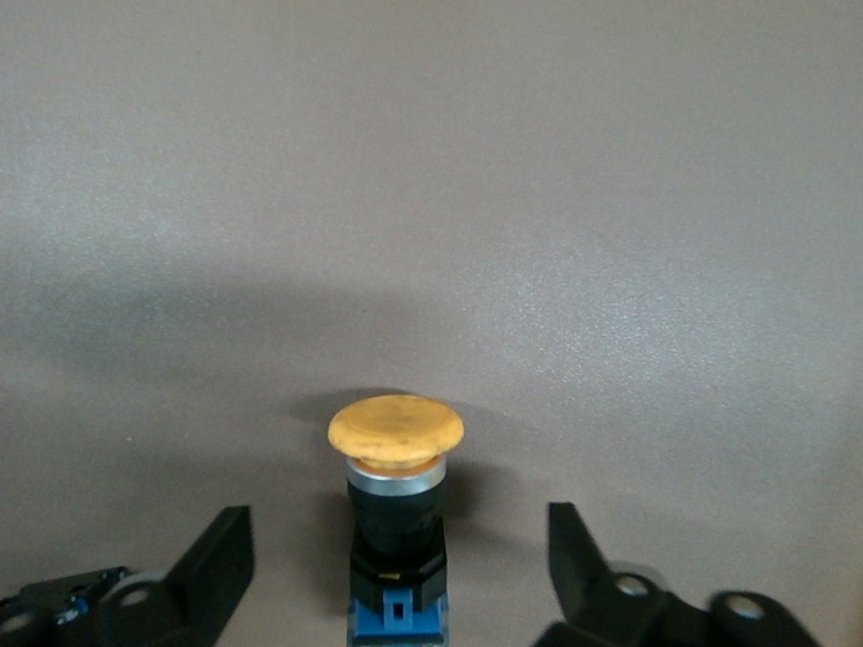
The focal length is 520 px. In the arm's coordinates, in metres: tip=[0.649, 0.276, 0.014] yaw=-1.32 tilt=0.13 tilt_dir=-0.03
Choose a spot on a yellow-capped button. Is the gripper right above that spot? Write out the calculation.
Yellow-capped button: at (395, 506)
Spot straight below the gripper: (400, 515)
Offset right in the image ≈ -0.001 m
Offset up in the image ≈ 0.011 m
Image right, in the arm's axes = (cos(yaw), sin(yaw)) = (cos(-1.32), sin(-1.32)) = (0.248, -0.969)
Image up, in the arm's axes = (-sin(yaw), cos(yaw)) = (0.969, 0.248)
Move = offset right × image right + offset up × image up = -0.001 × (0.248, -0.969) + 0.011 × (0.969, 0.248) = (0.010, 0.004) m
Target = tip + move = (0.649, 0.276) + (0.010, 0.004) = (0.659, 0.280) m
Distance to move = √(0.010² + 0.004²) = 0.011 m
Lined up (within 0.02 m)? 0.011 < 0.02, so yes
